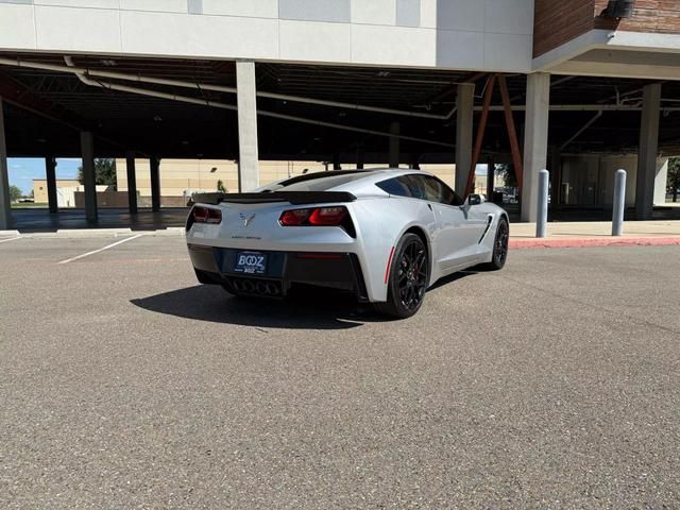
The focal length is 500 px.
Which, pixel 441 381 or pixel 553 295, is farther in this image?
pixel 553 295

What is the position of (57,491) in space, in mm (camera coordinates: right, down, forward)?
(-1139, 954, 2037)

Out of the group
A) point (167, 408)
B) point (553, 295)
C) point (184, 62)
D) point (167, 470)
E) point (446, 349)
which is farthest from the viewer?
point (184, 62)

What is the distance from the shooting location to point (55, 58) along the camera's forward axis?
1559cm

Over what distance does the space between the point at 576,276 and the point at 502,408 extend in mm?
4687

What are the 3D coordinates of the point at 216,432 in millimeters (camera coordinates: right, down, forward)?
(-622, 894, 2535)

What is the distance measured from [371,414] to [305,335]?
4.89 ft

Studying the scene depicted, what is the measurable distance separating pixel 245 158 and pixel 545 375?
1282 cm

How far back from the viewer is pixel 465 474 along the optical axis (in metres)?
2.17

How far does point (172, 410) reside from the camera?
2789 mm

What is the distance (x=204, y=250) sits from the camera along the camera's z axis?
15.6ft

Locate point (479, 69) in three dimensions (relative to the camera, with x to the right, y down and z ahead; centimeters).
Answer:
(432, -574, 1562)

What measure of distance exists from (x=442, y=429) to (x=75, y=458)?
1743 millimetres

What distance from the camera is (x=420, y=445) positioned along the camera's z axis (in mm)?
2412

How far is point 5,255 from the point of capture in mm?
9820

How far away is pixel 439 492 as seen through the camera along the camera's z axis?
80.4 inches

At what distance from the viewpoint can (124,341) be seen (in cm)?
402

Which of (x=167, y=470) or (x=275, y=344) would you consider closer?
(x=167, y=470)

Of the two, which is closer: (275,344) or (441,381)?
(441,381)

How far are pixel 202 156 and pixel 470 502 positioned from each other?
48457 mm

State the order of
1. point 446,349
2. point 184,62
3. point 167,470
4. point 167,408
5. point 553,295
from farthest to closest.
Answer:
point 184,62
point 553,295
point 446,349
point 167,408
point 167,470

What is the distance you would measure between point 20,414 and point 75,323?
1.98 meters

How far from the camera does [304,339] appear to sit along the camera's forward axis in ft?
13.2
